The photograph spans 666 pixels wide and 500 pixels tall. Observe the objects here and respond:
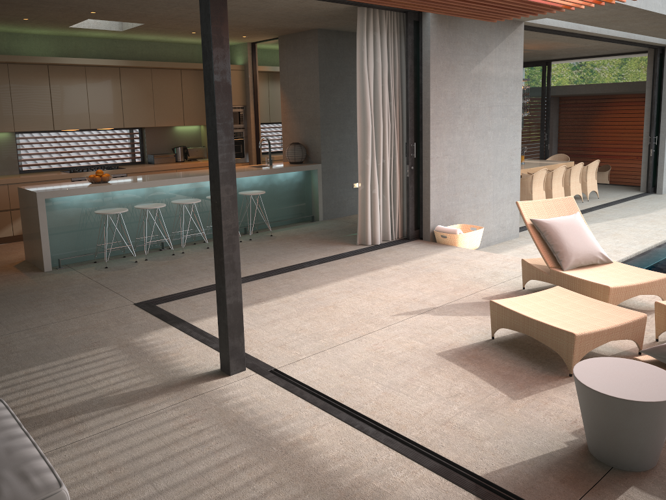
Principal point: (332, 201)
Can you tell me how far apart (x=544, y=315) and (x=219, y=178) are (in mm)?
2392

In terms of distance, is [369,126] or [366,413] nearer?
[366,413]

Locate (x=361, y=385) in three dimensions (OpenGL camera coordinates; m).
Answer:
(0.18, -1.15, -3.61)

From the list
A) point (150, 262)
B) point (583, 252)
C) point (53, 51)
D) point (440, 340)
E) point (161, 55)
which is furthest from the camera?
point (161, 55)

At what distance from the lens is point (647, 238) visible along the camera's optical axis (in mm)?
8711

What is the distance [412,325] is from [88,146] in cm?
688

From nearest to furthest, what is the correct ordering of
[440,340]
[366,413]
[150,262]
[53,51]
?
[366,413] < [440,340] < [150,262] < [53,51]

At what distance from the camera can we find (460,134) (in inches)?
305

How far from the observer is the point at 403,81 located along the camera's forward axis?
24.4 ft

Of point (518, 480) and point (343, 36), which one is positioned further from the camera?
point (343, 36)

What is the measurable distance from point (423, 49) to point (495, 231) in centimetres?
300

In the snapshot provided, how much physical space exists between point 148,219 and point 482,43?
5.05 m

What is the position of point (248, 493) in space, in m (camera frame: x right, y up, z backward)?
(-0.38, -1.30, -2.57)

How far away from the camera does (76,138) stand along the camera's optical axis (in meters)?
9.22

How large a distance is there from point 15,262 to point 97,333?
10.2ft

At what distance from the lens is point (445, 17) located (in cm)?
732

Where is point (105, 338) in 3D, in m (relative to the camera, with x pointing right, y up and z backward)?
(-1.76, -1.05, -4.44)

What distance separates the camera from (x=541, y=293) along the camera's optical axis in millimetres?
4431

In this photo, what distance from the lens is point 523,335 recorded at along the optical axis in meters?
4.33

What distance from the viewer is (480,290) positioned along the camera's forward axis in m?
5.44

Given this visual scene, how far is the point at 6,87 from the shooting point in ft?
26.3

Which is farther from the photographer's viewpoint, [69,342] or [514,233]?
[514,233]

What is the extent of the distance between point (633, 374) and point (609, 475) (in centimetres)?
49
